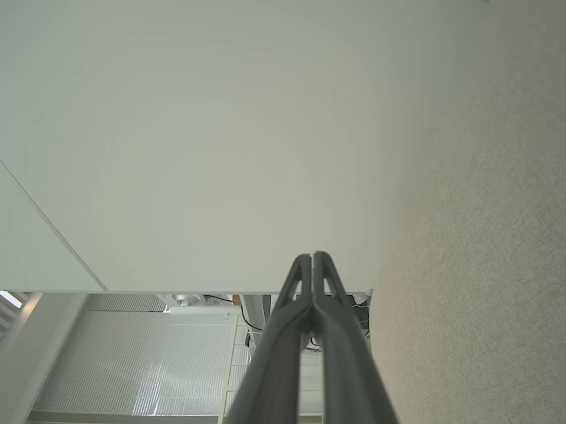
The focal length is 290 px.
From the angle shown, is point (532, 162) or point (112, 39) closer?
point (532, 162)

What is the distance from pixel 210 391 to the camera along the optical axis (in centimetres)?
229.5

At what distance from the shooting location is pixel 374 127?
0.623m

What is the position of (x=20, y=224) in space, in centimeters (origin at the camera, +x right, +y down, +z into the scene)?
(-71.8, 3.6, 82.9)

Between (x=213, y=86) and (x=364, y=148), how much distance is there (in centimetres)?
33.9

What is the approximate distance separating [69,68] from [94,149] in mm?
173

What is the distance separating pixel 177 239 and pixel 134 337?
224.6 centimetres

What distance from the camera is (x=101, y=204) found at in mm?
800

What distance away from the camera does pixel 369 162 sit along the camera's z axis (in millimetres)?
683

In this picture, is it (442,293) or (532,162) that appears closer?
(532,162)

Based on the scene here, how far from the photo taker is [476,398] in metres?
0.214

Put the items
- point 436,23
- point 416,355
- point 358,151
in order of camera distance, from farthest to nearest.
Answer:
point 358,151 > point 436,23 > point 416,355

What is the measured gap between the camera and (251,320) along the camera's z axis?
1.337 m

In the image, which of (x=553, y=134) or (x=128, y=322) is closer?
(x=553, y=134)

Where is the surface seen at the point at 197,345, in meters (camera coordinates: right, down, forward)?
(-0.766, 1.190, 2.529)

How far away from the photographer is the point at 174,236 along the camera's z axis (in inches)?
34.58

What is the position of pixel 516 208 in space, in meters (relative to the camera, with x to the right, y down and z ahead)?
(0.162, -0.003, 0.187)

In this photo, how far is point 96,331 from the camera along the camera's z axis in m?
2.582

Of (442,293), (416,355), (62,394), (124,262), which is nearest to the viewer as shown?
(442,293)

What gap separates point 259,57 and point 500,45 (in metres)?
0.417

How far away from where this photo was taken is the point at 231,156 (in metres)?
0.692

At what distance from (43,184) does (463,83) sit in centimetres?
90.7

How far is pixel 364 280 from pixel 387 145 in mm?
554
